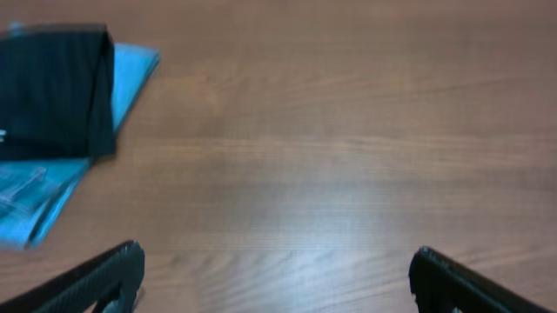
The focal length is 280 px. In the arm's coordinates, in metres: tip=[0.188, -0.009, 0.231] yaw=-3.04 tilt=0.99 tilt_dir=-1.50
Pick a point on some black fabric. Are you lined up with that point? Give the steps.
Black fabric: at (57, 59)
Going straight down, the gripper lands at: (266, 303)
Error right in the picture ≈ -0.285 m
Error up in the picture ≈ 0.277 m
Picture right, in the arm's axes = (cos(yaw), sin(yaw)) = (cos(-3.04), sin(-3.04)) = (-0.995, -0.101)
Picture up, in the arm's axes = (-sin(yaw), cos(yaw)) = (0.101, -0.995)
Move = error right * picture right + error up * picture up = -0.285 * (-0.995, -0.101) + 0.277 * (0.101, -0.995) = (0.312, -0.247) m
Target = tip + move = (0.188, -0.009) + (0.312, -0.247) = (0.500, -0.256) m
Distance to move = sqrt(0.312^2 + (-0.247)^2) = 0.398 m
Lined up (within 0.02 m)? 0.398 >= 0.02, so no
